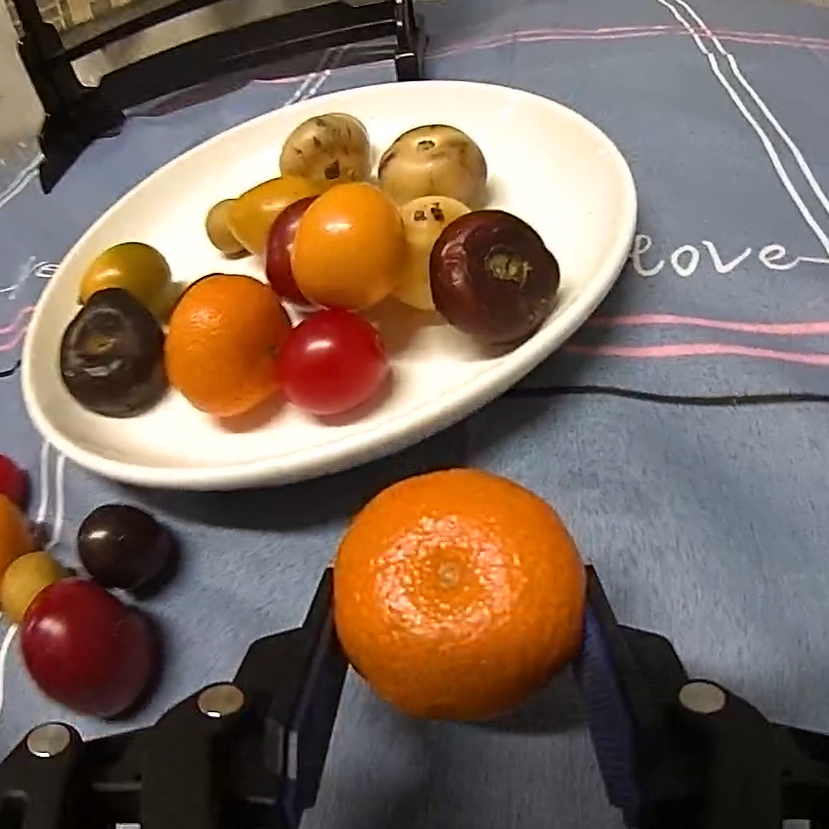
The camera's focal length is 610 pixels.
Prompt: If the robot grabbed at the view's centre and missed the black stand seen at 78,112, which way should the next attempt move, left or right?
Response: left

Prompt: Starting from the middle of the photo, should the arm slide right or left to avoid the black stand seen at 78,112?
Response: right

